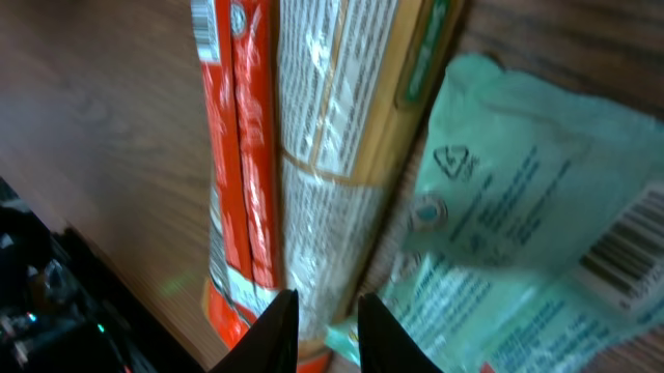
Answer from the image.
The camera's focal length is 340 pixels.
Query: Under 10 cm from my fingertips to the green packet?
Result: Yes.
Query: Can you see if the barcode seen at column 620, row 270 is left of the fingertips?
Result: No.
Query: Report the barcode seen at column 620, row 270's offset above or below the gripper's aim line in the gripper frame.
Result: Up 1.9 cm.
